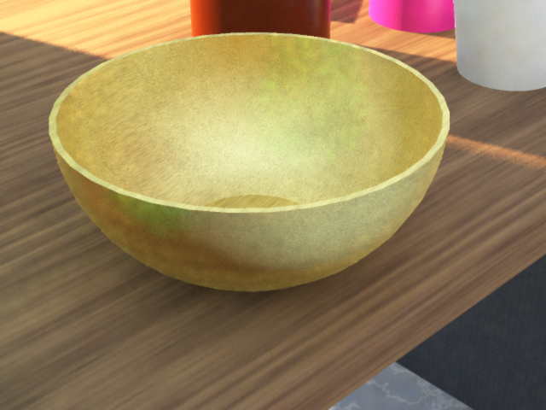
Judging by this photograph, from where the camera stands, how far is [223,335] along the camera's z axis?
41.9 cm

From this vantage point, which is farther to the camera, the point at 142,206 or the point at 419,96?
the point at 419,96

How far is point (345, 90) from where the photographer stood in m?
0.509

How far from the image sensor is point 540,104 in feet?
1.974

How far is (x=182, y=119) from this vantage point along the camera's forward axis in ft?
1.691

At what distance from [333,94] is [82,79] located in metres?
0.127

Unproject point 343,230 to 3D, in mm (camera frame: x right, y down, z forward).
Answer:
(27, 10, 385)

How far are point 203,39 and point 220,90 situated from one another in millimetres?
27

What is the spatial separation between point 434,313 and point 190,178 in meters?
0.140

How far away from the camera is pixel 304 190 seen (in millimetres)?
506

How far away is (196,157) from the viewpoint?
0.515 m

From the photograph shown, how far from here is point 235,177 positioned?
0.515 m

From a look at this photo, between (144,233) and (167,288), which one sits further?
(167,288)

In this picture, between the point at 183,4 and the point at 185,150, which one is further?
the point at 183,4

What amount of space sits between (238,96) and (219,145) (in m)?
0.027

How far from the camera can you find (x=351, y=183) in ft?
1.629

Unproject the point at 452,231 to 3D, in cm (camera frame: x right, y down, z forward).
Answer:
(8.6, 1.3, 48.4)
